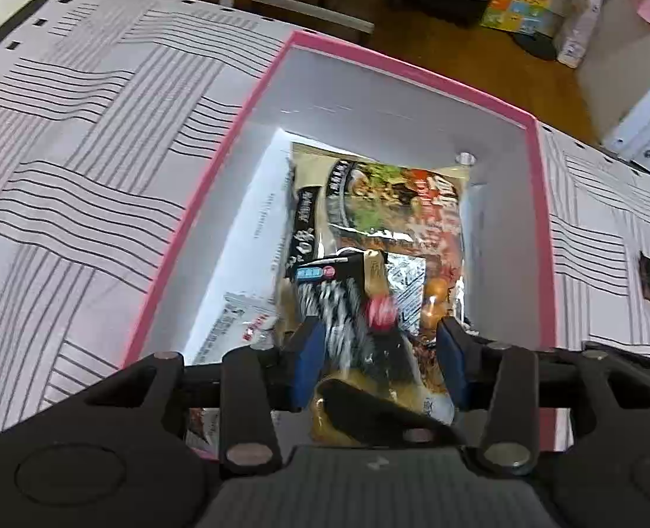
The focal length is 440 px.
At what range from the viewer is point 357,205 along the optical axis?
0.315 meters

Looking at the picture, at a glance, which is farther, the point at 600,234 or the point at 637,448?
the point at 600,234

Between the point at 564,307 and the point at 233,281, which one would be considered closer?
the point at 233,281

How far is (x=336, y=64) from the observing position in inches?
12.45

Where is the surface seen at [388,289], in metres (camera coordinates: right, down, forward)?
(0.035, 0.014, 0.243)

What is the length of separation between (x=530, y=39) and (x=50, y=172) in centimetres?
179.9

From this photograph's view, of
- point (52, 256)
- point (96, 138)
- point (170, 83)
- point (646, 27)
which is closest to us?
point (52, 256)

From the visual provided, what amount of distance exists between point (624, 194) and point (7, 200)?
0.671m

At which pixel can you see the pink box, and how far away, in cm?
(540,226), 26.6 cm

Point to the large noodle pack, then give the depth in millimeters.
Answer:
(400, 208), 317 millimeters

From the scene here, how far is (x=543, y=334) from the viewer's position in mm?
231

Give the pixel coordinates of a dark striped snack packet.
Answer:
[352, 325]

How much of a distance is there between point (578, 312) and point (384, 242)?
0.214 meters

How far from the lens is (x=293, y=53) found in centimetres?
30.8

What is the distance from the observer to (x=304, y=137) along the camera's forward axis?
0.381 metres

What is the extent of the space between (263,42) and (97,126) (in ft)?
0.697

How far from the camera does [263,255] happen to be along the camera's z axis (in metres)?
0.327

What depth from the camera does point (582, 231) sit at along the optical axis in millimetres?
410

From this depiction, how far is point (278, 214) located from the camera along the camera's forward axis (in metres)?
0.345

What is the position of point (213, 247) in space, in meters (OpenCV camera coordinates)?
(-0.075, -0.010, 0.291)
